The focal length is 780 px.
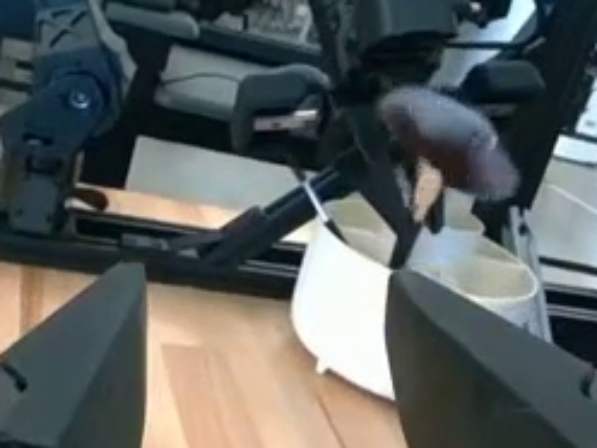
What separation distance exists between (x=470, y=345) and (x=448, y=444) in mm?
12

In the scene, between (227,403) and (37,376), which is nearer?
(37,376)

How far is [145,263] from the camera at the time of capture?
55.5 centimetres

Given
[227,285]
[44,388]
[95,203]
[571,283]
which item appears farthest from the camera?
[571,283]

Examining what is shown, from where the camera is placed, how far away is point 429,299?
0.320ft

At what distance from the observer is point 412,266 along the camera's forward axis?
485mm

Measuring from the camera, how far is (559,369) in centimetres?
8.0

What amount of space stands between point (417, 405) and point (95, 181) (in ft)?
2.395

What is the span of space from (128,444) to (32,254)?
46.0cm

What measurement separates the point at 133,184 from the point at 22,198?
0.991ft

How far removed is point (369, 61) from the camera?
18.16 inches

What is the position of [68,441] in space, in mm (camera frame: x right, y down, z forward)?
(-19, 18, 64)

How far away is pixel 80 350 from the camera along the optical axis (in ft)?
0.253

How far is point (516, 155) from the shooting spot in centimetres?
61.9

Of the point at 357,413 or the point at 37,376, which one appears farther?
the point at 357,413

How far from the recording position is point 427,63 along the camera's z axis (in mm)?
470

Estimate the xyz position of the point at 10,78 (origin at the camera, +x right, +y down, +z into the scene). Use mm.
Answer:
(-1228, -618, 3170)

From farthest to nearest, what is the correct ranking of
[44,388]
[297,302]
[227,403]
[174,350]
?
[297,302], [174,350], [227,403], [44,388]

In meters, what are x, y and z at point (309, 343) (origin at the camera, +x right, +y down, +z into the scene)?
(0.005, 0.077, 0.518)

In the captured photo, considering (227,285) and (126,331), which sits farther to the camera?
(227,285)

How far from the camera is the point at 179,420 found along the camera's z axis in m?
0.424

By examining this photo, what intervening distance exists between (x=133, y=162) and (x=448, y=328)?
31.97 inches

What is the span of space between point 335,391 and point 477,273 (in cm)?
12.3
